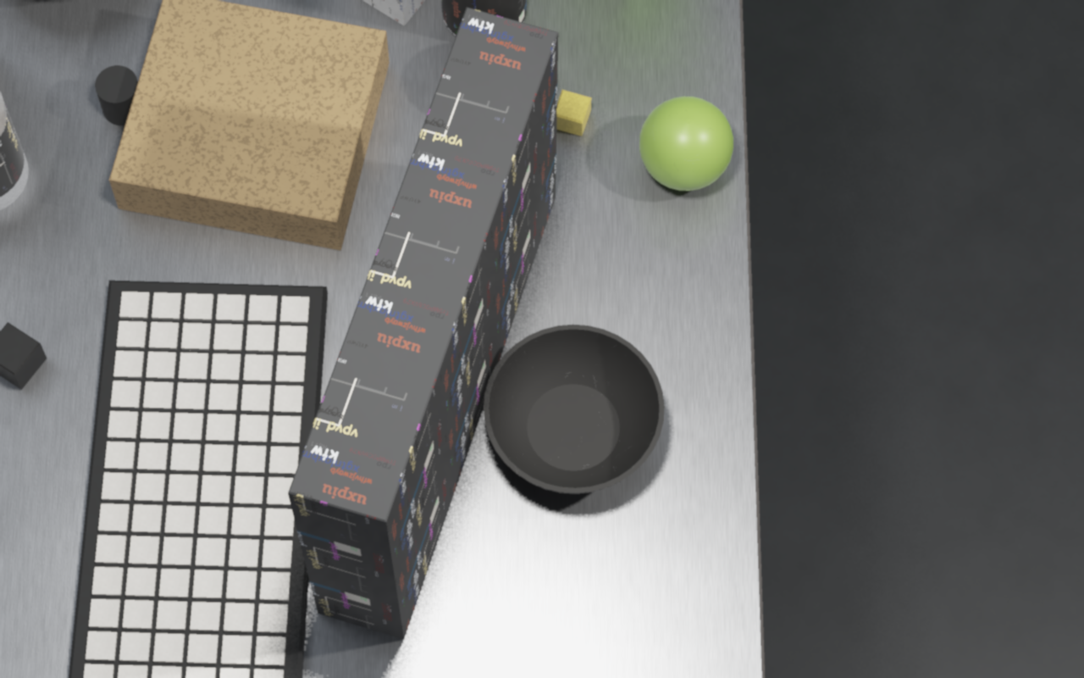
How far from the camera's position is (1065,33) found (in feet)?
8.27

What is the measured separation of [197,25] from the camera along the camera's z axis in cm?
163.1

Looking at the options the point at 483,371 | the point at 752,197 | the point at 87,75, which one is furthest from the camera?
the point at 752,197

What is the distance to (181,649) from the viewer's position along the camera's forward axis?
1502 mm

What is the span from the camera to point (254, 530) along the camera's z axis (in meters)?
1.53

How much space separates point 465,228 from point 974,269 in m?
1.11

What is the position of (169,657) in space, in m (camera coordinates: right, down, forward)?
(-0.208, 0.178, 1.501)

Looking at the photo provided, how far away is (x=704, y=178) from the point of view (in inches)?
62.99

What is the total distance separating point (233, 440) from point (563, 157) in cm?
27.2

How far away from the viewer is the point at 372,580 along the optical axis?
1.44 metres

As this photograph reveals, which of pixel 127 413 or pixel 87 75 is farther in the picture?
pixel 87 75

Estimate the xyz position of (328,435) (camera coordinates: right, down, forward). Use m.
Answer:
(-0.108, 0.049, 1.352)

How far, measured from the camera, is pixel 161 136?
5.254 feet

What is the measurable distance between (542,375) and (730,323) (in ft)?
0.39

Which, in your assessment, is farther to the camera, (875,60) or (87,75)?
(875,60)

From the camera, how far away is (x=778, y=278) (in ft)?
7.94

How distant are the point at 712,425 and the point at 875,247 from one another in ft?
2.92
